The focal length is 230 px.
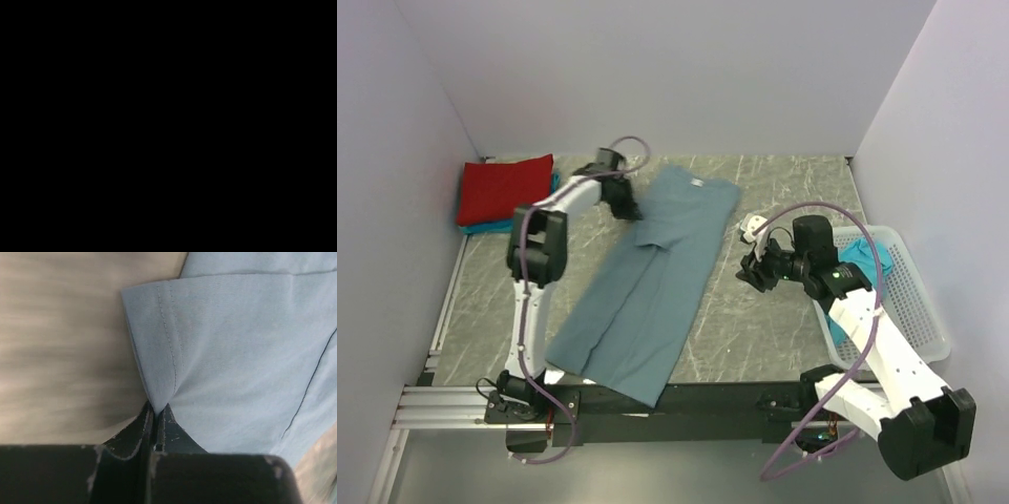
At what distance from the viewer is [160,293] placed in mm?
119

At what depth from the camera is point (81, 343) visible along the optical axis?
112mm

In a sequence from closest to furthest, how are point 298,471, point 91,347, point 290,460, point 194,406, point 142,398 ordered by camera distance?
point 91,347, point 142,398, point 194,406, point 290,460, point 298,471

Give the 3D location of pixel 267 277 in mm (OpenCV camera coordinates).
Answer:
(65, -66, 149)

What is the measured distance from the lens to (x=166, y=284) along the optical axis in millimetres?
118

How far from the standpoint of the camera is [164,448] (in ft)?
0.25

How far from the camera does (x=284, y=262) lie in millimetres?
151

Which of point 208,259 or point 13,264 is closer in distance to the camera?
point 13,264

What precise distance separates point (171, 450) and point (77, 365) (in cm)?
7.0

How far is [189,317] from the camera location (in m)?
0.13

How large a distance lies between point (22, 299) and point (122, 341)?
47mm

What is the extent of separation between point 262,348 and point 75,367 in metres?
0.14

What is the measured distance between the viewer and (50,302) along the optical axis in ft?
0.32

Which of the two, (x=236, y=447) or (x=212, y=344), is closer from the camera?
(x=212, y=344)

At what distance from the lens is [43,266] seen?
91 mm

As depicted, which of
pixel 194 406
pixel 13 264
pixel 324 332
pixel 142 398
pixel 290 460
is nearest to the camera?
pixel 13 264

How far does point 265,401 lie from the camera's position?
0.694 ft

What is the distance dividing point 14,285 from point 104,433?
0.09 meters

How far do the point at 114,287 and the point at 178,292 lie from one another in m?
0.04

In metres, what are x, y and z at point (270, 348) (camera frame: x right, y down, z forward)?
(0.082, -0.023, 0.182)

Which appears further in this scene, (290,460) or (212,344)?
(290,460)

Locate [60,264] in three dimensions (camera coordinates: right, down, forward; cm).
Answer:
(-4.5, -4.7, 9.4)

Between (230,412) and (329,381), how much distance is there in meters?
0.15
